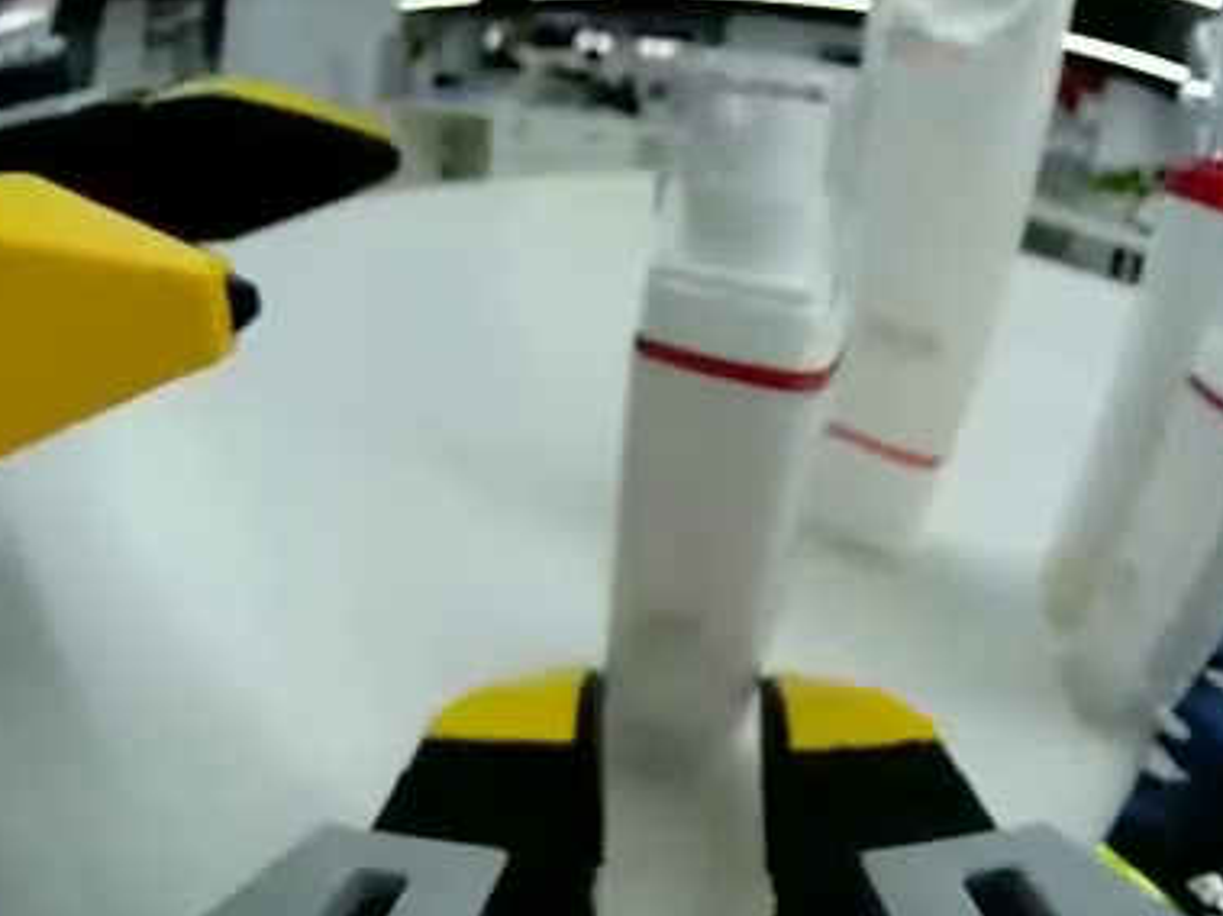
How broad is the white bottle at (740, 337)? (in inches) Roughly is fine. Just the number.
1
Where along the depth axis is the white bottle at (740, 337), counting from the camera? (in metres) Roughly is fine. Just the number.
0.09
